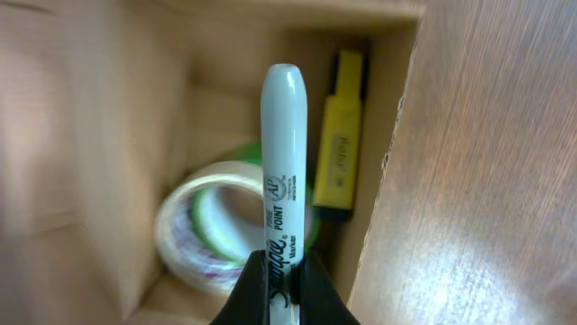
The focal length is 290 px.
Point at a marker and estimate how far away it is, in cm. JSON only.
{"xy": [283, 98], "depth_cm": 7.4}
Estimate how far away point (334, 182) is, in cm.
19.3
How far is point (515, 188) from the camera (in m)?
0.244
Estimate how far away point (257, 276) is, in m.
0.074
